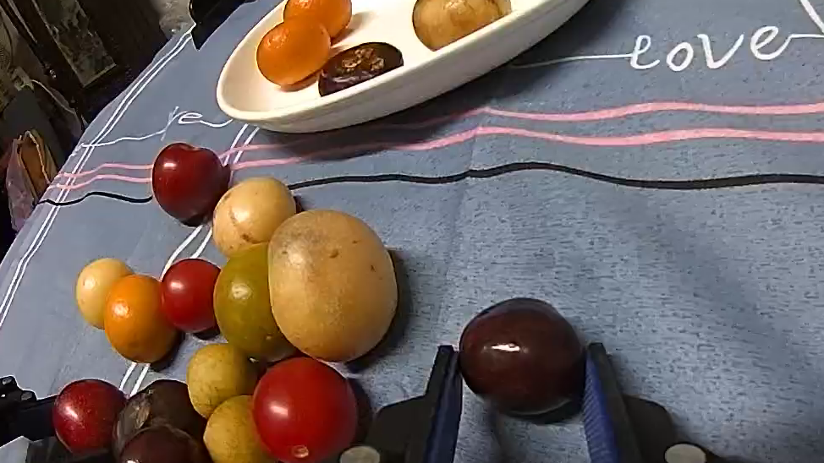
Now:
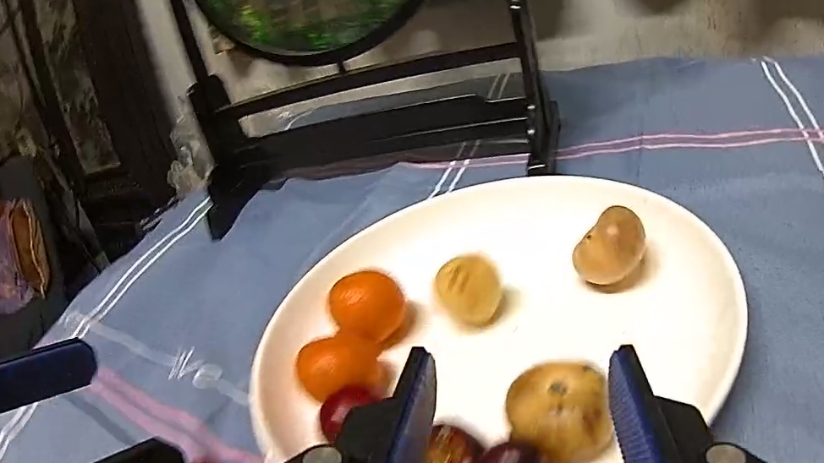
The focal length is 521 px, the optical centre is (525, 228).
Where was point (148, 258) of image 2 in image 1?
[143, 82]
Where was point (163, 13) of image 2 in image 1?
out of view
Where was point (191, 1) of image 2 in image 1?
out of view
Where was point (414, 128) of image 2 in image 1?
out of view
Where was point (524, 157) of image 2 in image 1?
out of view
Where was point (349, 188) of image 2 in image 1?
out of view
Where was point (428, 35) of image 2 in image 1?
out of view
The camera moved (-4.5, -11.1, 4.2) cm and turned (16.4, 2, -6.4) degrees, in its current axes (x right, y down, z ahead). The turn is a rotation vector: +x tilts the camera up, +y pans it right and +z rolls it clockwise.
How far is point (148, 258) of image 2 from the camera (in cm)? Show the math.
In image 1: (143, 82)
Lens distortion: too large to triangulate
Depth ~ 44.0 cm
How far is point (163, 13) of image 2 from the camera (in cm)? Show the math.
In image 1: out of view, so can't triangulate
Depth ~ 119.2 cm
